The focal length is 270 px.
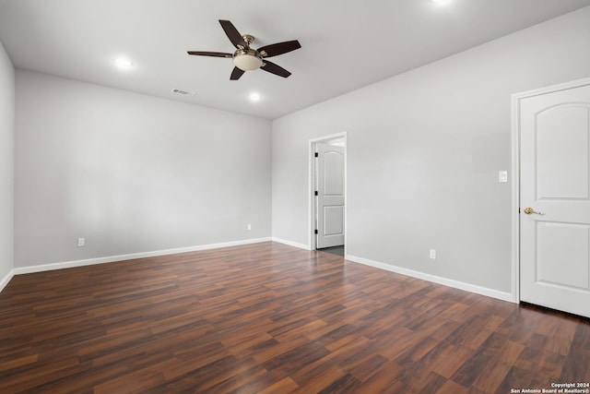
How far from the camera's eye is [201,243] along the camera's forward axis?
530 centimetres

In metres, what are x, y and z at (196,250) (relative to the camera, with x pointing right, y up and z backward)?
(-1.89, -1.03, -5.20)

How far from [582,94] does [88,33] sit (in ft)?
15.9

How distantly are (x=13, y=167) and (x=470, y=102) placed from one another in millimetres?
5876

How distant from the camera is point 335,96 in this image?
15.6 feet

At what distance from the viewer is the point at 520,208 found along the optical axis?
9.04ft

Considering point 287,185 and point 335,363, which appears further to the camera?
point 287,185

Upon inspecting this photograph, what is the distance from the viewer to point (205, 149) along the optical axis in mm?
5332

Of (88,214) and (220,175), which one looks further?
(220,175)

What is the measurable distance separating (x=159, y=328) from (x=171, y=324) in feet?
0.30

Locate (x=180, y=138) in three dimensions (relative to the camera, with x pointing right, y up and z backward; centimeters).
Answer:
(-214, 108, -504)

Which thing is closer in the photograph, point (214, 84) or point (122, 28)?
point (122, 28)

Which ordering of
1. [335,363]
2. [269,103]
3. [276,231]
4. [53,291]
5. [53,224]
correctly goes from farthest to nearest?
[276,231]
[269,103]
[53,224]
[53,291]
[335,363]

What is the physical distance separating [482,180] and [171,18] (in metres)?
3.65

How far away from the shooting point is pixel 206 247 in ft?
17.5

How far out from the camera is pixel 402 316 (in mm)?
2463

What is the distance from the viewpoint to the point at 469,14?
251cm

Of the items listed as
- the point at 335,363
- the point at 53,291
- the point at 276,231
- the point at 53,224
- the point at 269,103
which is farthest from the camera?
the point at 276,231

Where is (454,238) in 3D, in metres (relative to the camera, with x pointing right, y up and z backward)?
(1.91, -0.50, -3.24)

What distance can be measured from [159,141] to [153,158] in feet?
1.04

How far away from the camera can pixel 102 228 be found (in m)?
4.30

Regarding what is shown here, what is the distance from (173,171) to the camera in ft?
16.3

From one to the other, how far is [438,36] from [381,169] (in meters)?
1.77
